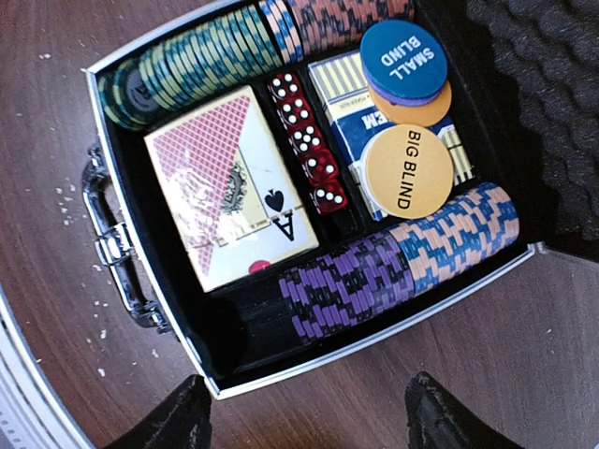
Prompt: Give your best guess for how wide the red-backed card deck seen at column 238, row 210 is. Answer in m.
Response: Approximately 0.063 m.

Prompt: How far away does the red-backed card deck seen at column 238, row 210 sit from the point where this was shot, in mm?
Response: 154 mm from the camera.

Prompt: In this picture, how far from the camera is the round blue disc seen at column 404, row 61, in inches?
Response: About 5.7 in.

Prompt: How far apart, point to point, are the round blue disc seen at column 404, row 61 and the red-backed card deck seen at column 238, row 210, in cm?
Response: It comes to 11.5 cm.

